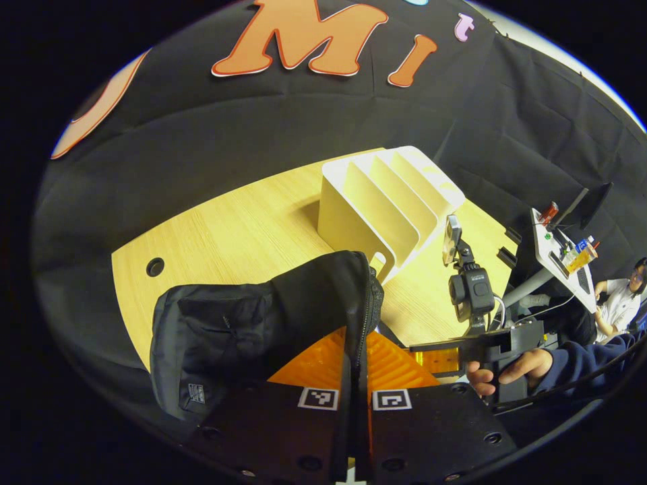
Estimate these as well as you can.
> So how far away from us is the cream bookshelf at (x=389, y=202) in this picture?
0.398 m.
> What's the depth of the table at (x=247, y=229) in this frame?
0.519 m.
> Is the spot at pixel (x=393, y=199) nearer the camera than the black schoolbag at (x=227, y=330) is? (yes/no)
No.
> Estimate the distance between the camera and the spot at pixel (x=296, y=251).
0.490 m.
> Which one's nearer, the spot at pixel (x=264, y=144) or the spot at pixel (x=366, y=184)?
The spot at pixel (x=366, y=184).
> Please report the distance between the lens and the spot at pixel (x=315, y=120).
0.534 m.
